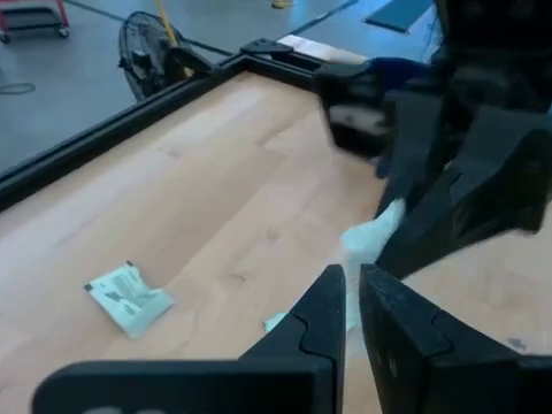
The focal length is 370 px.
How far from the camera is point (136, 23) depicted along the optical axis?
62.07 inches

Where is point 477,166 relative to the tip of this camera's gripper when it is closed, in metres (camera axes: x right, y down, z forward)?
(0.055, -0.036, 0.027)

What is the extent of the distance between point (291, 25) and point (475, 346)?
143.95 inches

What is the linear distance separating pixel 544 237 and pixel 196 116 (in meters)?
0.40

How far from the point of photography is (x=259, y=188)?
1.201 ft

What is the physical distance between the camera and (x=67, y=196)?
34.7 centimetres

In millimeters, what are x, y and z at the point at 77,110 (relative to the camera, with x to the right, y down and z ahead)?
(-1044, -508, 2086)

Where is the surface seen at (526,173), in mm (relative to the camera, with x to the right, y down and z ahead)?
(98, -13, 136)

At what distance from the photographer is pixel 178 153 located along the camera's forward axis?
1.313 feet

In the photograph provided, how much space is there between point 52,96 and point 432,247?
2.49 metres

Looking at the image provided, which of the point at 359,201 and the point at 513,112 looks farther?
the point at 359,201

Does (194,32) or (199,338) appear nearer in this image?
(199,338)

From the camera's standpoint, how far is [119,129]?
15.83 inches

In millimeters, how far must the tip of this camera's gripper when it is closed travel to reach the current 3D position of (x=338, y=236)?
219

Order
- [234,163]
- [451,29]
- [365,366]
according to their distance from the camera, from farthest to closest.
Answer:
[234,163] → [365,366] → [451,29]

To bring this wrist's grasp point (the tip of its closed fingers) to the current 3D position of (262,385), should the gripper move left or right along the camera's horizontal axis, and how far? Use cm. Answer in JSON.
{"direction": "left", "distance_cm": 2.3}

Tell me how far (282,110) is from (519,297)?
0.34 metres

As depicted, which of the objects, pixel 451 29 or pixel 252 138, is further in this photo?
pixel 252 138

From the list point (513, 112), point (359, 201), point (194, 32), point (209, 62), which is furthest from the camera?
point (194, 32)

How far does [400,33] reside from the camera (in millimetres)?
3375

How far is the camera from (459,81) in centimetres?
16.1

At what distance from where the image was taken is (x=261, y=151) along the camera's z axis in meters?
0.41

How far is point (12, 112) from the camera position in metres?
2.04

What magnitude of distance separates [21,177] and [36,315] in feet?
0.43

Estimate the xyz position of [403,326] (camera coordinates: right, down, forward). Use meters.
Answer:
(0.024, 0.022, 0.067)

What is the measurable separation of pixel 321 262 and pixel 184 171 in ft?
0.55

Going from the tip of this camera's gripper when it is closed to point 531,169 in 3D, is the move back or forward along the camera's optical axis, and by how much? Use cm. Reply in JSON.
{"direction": "forward", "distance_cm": 2.6}
